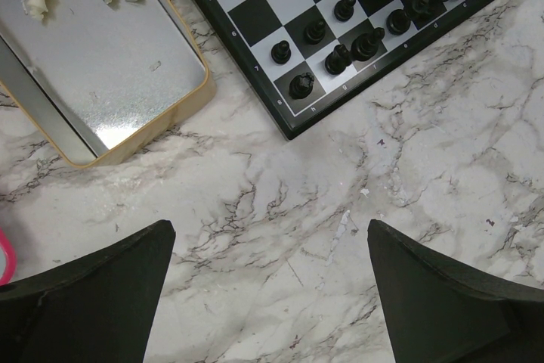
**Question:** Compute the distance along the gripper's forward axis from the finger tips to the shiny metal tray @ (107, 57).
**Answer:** Approx. 16.4 cm.

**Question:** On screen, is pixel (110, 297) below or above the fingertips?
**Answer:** Below.

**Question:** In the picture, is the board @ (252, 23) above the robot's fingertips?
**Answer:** Yes.

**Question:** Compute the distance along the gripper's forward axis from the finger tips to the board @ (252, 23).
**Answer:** Approx. 18.1 cm.

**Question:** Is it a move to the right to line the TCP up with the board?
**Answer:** No.

